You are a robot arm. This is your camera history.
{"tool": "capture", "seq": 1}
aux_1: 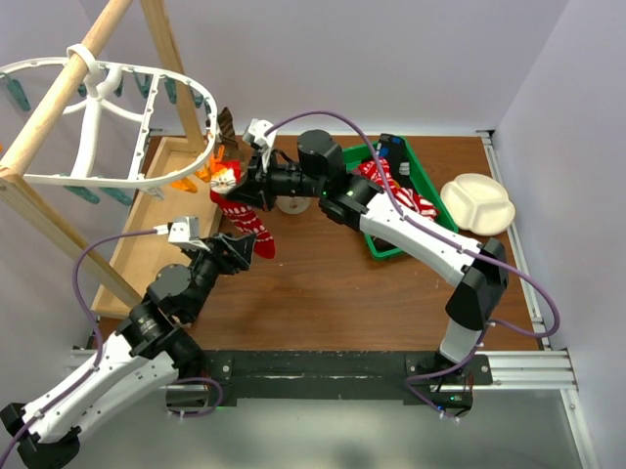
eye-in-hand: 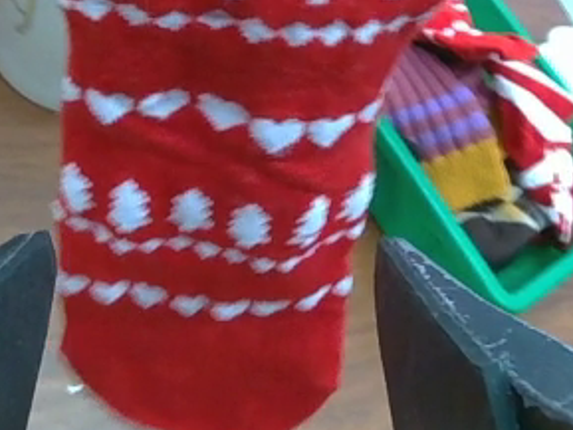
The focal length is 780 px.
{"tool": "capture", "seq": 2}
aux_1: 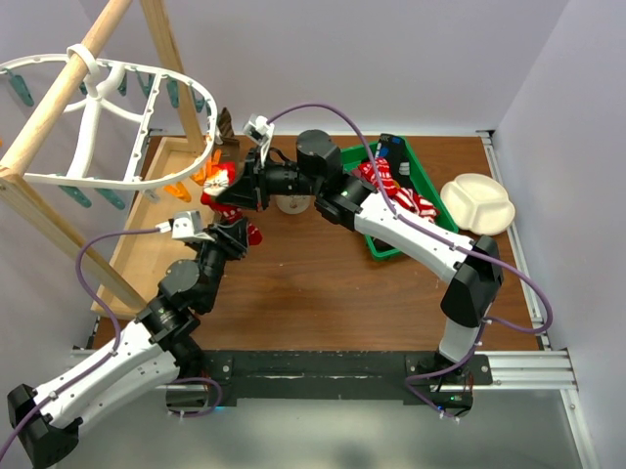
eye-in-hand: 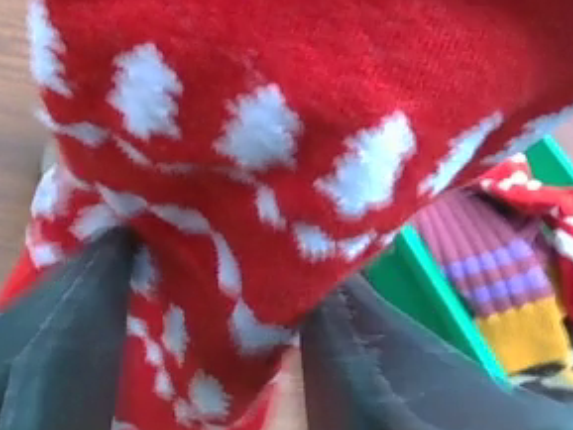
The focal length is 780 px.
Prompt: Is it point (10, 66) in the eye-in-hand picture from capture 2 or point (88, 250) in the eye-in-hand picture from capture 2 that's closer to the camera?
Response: It looks like point (88, 250) in the eye-in-hand picture from capture 2 is nearer.

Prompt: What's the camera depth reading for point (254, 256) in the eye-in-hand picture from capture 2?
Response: About 107 mm.

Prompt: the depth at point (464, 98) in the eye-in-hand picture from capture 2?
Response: The camera is 83 mm from point (464, 98) in the eye-in-hand picture from capture 2.

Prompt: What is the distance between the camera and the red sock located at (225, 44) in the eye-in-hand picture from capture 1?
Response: That's 120 mm.

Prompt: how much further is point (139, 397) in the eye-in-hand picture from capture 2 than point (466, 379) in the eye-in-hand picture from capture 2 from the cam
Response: That's about 58 mm.

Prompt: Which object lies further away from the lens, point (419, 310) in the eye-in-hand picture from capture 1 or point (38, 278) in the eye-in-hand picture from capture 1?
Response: Point (38, 278) in the eye-in-hand picture from capture 1 sits farther back.

